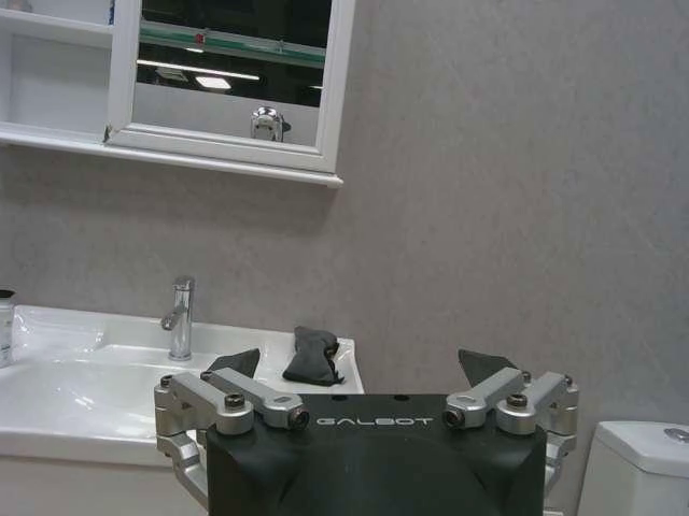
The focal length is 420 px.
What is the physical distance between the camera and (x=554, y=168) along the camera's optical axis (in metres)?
0.992

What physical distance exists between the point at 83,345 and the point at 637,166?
135.8 centimetres

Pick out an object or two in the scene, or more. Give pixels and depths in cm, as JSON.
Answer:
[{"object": "toilet", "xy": [645, 462], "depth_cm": 89.2}, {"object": "black towel", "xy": [313, 356], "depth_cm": 91.0}]

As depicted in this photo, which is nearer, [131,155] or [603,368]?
[131,155]

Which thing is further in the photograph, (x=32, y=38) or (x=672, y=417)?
(x=672, y=417)

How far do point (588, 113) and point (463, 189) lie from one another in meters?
0.348

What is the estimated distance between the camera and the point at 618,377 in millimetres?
1054

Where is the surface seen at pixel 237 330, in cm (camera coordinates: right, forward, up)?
(-24.1, 98.5, -17.1)

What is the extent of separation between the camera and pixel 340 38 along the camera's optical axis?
844 millimetres

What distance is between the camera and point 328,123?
855 millimetres

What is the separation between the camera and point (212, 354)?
3.205 ft

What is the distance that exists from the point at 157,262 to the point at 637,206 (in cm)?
116.4

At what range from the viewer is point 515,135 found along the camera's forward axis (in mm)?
981

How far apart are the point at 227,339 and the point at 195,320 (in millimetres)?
93

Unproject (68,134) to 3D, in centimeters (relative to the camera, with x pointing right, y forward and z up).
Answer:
(-55.8, 84.8, 25.4)

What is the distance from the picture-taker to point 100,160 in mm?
935

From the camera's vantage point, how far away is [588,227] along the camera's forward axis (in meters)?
1.009
